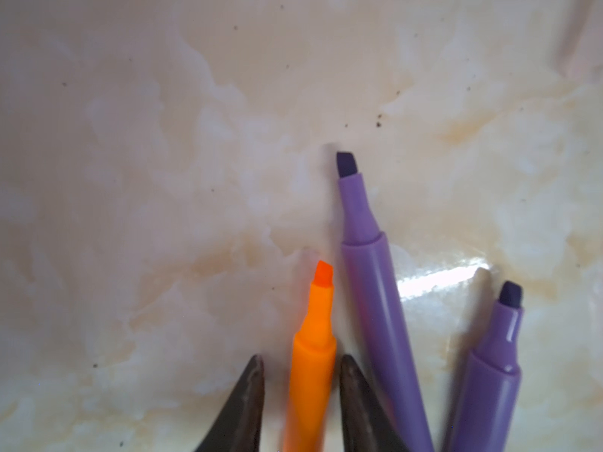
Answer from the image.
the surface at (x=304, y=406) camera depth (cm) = 8.6
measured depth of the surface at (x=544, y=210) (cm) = 8.5
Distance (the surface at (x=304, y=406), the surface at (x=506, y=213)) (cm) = 9.1
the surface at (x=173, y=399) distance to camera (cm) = 10.0
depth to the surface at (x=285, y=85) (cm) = 8.0
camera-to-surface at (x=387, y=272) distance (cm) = 8.0
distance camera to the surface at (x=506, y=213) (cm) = 8.5
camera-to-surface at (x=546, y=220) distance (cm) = 8.5
